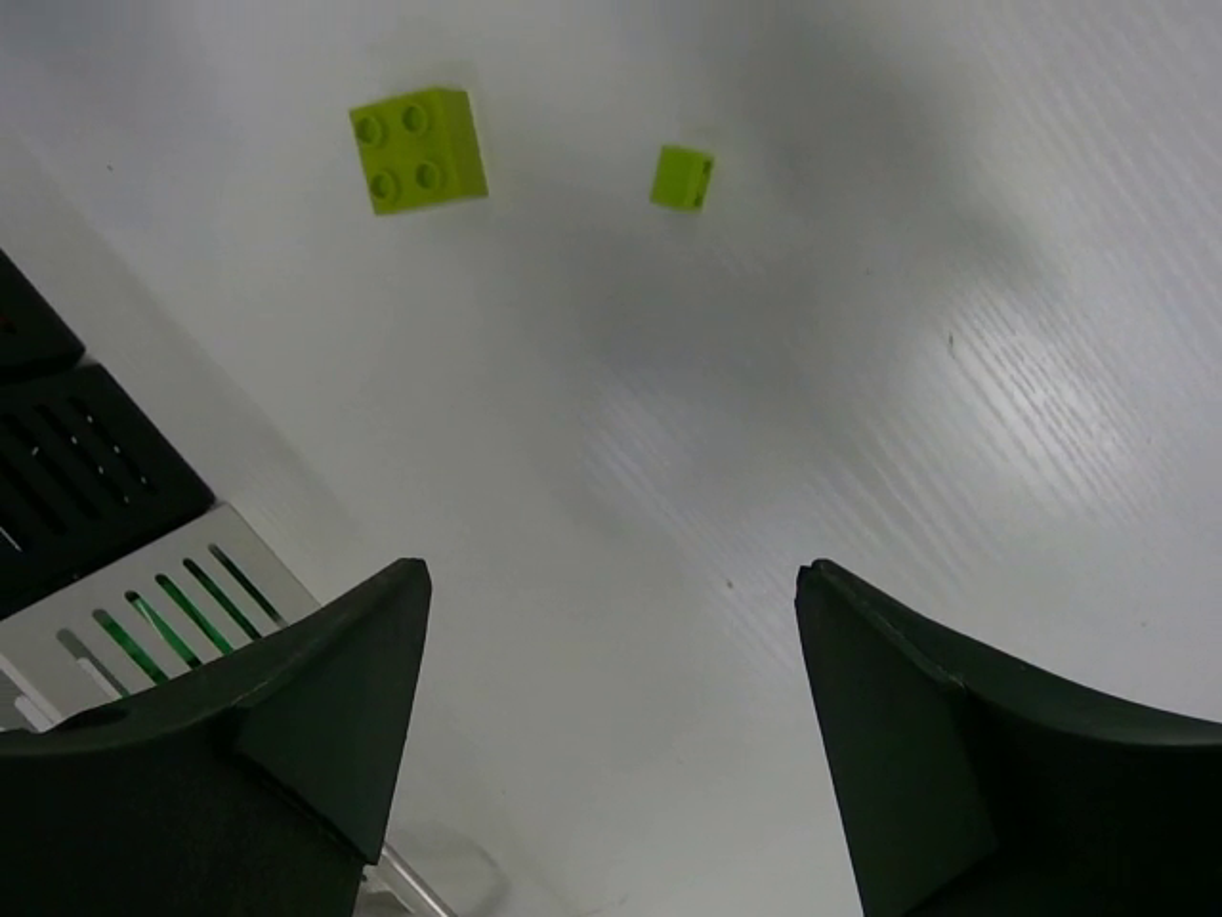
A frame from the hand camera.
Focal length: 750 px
Query: Depth reading at the yellow-green lego located at (417,142)?
1: 0.22 metres
2: 0.13 metres
Result: 1
Query: With the gripper opened to 0.02 metres, will the yellow-green lego located at (417,142) fit between the fingers?
1: Yes
2: No
Result: 2
